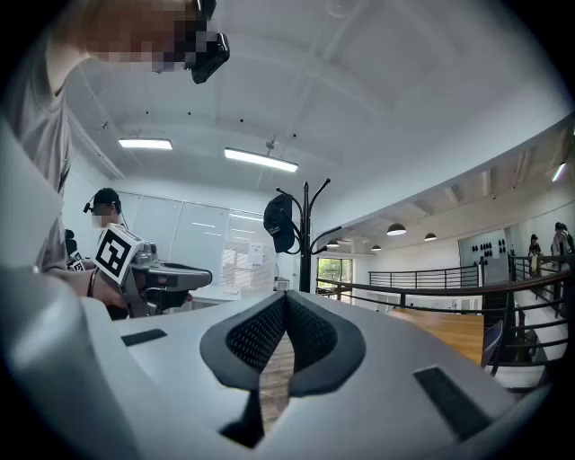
Question: What's the distance from my viewpoint to the rack? Roughly is fine. Answer in a sentence.
Answer: The rack sits about 0.6 m away.

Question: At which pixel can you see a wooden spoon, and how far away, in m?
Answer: The camera can't see the wooden spoon from here.

